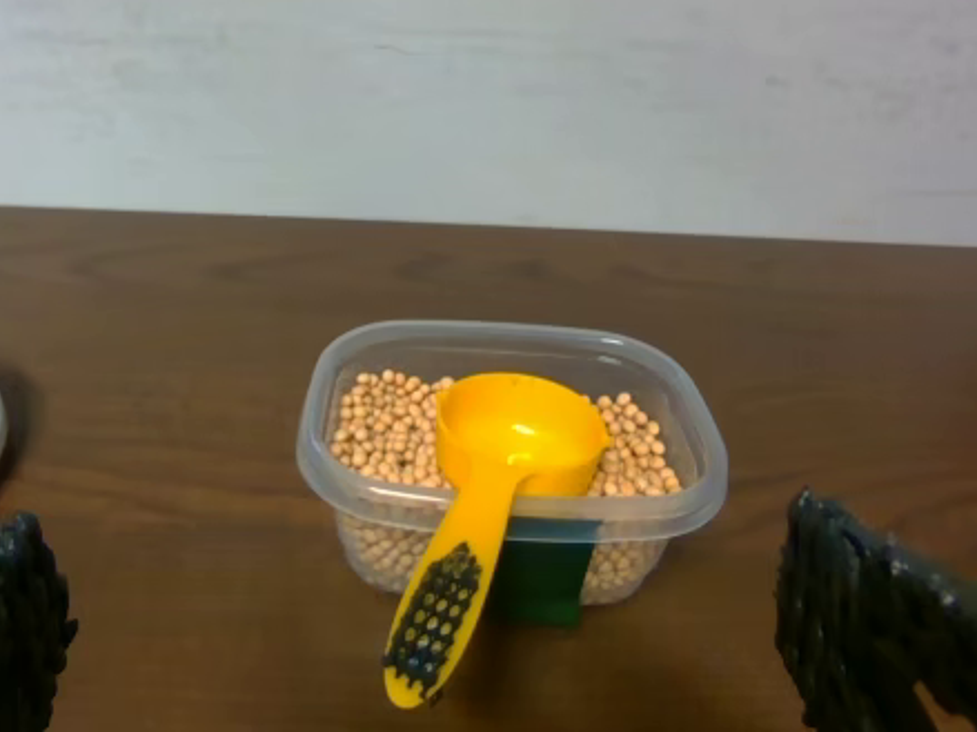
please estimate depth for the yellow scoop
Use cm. 28.5
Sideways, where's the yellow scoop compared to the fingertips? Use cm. right 4.6
